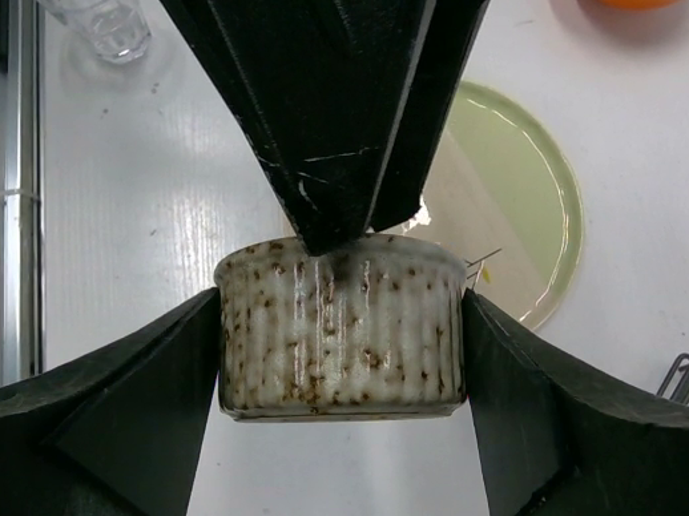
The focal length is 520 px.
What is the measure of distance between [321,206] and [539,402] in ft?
0.162

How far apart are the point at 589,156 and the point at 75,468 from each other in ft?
1.297

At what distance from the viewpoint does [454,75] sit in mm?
104

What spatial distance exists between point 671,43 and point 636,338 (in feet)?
0.795

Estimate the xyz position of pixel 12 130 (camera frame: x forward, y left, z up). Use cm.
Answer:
(38.8, 24.6, 9.4)

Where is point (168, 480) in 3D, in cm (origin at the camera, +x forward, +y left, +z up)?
(11.1, 3.7, -4.6)

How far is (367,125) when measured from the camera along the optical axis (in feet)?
0.286

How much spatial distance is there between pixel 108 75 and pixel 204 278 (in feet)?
0.590

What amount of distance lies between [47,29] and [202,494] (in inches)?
14.47

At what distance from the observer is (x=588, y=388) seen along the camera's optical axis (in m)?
0.079

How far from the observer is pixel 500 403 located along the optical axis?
107 millimetres

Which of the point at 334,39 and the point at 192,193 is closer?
the point at 334,39

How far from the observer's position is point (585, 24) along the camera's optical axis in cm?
40.8

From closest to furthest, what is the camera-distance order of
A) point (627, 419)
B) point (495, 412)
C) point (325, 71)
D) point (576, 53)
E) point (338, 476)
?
point (627, 419) → point (325, 71) → point (495, 412) → point (338, 476) → point (576, 53)

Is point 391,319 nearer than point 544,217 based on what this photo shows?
Yes

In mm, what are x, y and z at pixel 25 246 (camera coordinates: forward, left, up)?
(372, 224, 8)

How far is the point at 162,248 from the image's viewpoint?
14.65 inches

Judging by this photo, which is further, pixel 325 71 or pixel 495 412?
pixel 495 412

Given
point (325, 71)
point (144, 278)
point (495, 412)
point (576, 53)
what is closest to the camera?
point (325, 71)

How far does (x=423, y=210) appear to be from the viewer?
0.371 m

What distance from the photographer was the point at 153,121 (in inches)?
15.44

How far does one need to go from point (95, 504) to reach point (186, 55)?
1.260ft

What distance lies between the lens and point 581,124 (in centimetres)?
39.0
